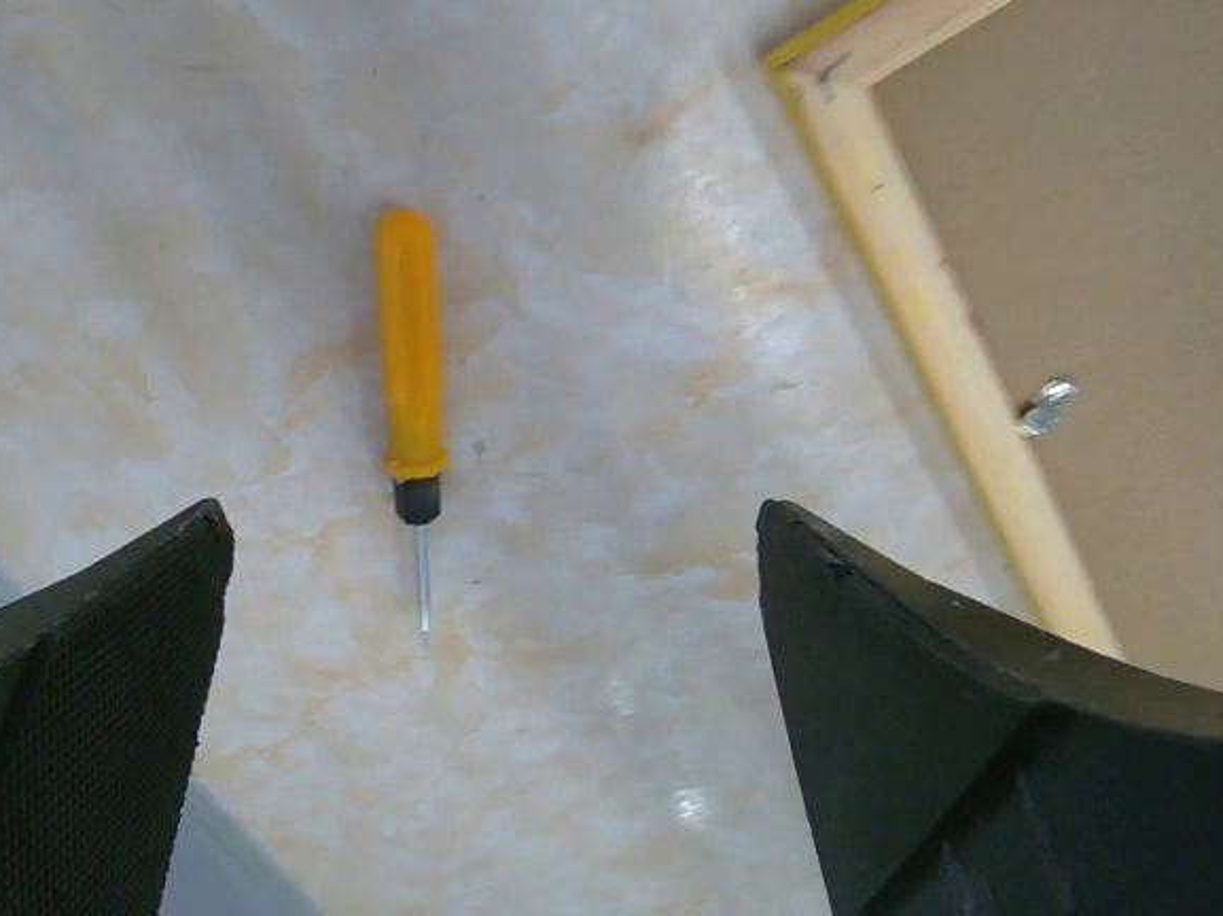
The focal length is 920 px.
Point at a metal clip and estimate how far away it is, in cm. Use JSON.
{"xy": [1058, 391], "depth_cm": 25.4}
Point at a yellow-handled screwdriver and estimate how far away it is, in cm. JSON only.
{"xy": [416, 459], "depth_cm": 25.5}
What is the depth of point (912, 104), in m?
0.22
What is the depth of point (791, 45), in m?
0.21
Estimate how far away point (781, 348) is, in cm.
25.3
